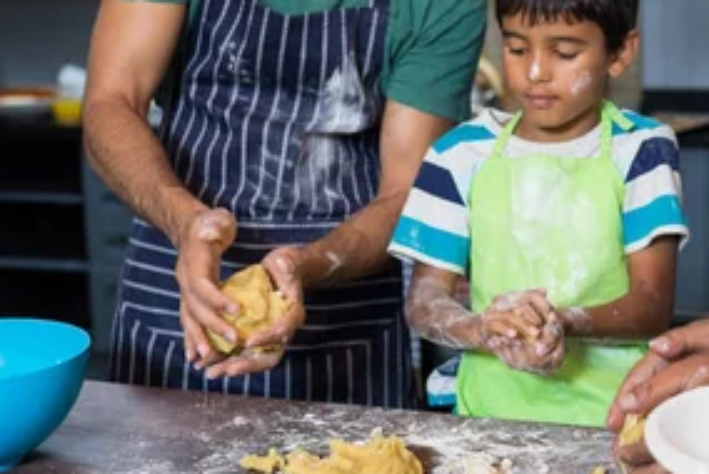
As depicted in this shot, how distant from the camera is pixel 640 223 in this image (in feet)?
5.88

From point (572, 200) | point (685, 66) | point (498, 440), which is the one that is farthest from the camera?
point (685, 66)

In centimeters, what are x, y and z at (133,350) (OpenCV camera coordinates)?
(-33, 17, 211)

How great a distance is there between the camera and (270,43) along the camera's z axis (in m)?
1.97

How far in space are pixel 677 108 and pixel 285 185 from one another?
2690mm

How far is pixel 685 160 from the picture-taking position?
12.4ft

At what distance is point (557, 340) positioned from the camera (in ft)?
5.32

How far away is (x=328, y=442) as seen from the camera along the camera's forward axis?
1451mm

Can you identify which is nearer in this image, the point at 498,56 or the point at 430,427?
the point at 430,427

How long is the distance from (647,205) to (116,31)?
2.64ft

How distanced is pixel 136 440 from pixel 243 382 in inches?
20.1

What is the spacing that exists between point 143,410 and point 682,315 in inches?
73.2

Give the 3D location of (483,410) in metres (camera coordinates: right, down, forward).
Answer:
(0.17, 0.23, 1.85)

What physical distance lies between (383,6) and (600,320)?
59cm

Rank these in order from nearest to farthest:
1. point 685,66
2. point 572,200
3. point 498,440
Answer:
point 498,440
point 572,200
point 685,66

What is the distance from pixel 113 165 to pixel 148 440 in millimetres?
542

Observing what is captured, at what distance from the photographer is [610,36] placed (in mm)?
1820

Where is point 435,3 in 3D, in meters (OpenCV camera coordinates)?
(0.12, -0.35, 2.03)

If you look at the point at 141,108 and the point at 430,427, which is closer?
the point at 430,427

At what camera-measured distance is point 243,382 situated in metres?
2.02

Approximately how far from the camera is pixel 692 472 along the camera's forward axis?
1.00m

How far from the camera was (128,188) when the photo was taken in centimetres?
189
